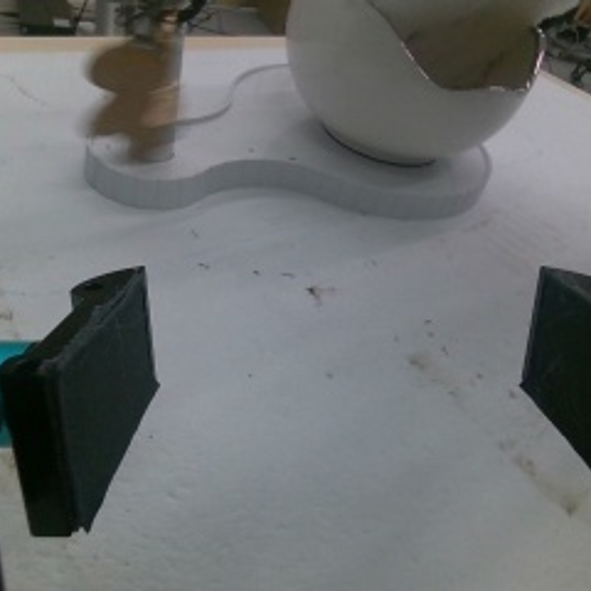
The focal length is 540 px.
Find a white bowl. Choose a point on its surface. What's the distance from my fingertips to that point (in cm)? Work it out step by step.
Where the fingertips would meet: pixel (338, 331), depth ≈ 11.4 cm
White bowl: pixel (410, 116), depth ≈ 25.8 cm
Forward = object depth − fingertip depth = 25.8 − 11.4 = 14.4 cm
Right of the fingertips ≈ 4.7 cm
Down from the fingertips ≈ -9.4 cm
Total distance = √(forward² + right² + down²) = √(14.4² + 4.7² + (-9.4)²) = 17.8 cm
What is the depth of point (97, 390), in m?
0.075
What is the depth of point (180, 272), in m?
0.216
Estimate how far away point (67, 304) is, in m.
0.189
